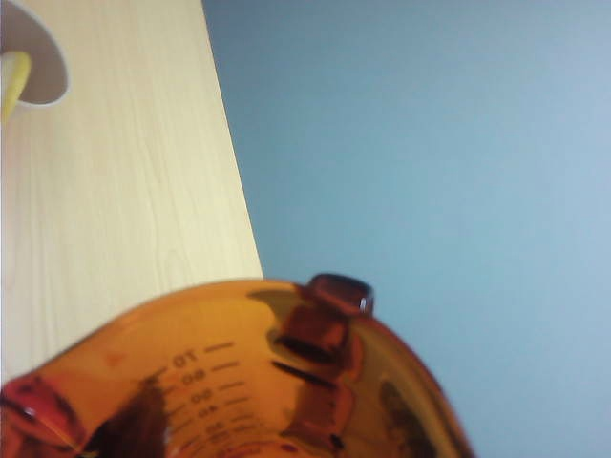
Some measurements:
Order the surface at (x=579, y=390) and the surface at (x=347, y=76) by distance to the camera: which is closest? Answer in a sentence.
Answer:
For the surface at (x=579, y=390) versus the surface at (x=347, y=76), closer to the camera is the surface at (x=579, y=390).
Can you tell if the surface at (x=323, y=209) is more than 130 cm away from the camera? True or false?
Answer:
false
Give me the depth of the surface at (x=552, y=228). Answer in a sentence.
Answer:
From the viewpoint of this photo, the surface at (x=552, y=228) is 51.3 cm away.
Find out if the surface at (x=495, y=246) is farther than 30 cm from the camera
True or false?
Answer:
true
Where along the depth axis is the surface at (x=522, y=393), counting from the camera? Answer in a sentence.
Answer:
The photo places the surface at (x=522, y=393) at a depth of 52.1 cm.
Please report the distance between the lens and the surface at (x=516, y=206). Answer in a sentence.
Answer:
The camera depth at the surface at (x=516, y=206) is 52.8 cm.
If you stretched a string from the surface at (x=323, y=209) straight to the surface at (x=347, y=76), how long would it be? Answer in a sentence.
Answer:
From the surface at (x=323, y=209) to the surface at (x=347, y=76) it is 19.3 cm.
